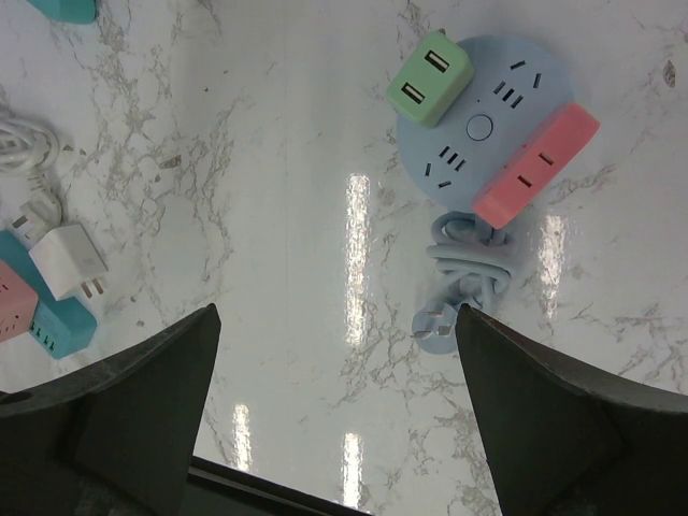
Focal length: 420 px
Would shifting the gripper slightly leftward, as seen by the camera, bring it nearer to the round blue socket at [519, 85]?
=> no
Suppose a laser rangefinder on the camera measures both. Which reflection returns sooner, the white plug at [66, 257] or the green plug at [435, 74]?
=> the green plug
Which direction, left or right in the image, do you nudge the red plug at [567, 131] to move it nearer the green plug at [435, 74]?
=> left
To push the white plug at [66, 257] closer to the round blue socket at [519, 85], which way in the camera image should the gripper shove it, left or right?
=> right
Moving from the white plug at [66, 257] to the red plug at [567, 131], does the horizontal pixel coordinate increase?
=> yes
